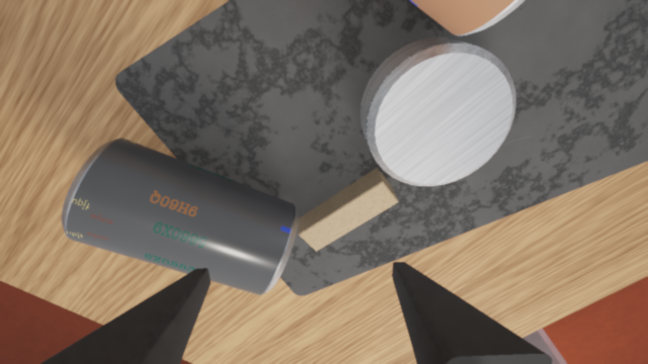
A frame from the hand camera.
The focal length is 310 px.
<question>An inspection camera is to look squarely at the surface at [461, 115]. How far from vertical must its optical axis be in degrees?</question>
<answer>approximately 0 degrees</answer>
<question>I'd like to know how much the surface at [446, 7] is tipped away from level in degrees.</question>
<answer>approximately 63 degrees</answer>
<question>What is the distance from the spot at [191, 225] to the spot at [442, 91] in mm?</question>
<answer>approximately 155 millimetres</answer>
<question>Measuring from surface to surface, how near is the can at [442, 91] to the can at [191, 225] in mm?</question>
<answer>approximately 62 millimetres</answer>
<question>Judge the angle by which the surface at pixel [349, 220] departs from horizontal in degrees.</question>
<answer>approximately 0 degrees</answer>
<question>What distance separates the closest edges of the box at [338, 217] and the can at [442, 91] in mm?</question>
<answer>approximately 9 millimetres</answer>
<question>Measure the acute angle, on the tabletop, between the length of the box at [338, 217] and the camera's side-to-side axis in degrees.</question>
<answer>approximately 37 degrees</answer>
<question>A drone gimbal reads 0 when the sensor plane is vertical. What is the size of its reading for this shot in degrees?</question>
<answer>approximately 59 degrees</answer>
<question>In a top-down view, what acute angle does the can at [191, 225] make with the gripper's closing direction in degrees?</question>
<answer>approximately 28 degrees</answer>
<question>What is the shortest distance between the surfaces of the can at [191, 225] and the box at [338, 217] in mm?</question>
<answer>approximately 9 millimetres</answer>
